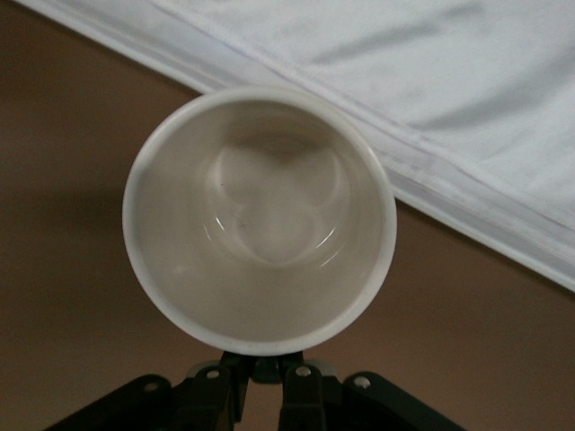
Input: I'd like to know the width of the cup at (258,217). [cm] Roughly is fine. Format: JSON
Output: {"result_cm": 10}
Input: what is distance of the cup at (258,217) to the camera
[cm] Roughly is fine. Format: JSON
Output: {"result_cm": 20}
